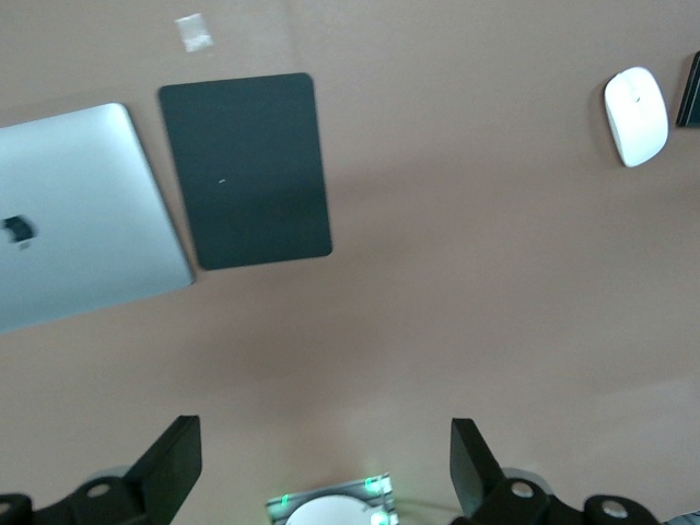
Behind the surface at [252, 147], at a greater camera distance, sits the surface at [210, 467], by 15 cm.
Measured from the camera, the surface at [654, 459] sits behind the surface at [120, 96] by 29 cm.
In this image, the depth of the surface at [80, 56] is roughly 41 cm.
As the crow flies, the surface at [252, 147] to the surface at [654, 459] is 82 cm.
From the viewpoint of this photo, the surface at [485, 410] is 64 cm away.
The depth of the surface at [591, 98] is 49 cm.
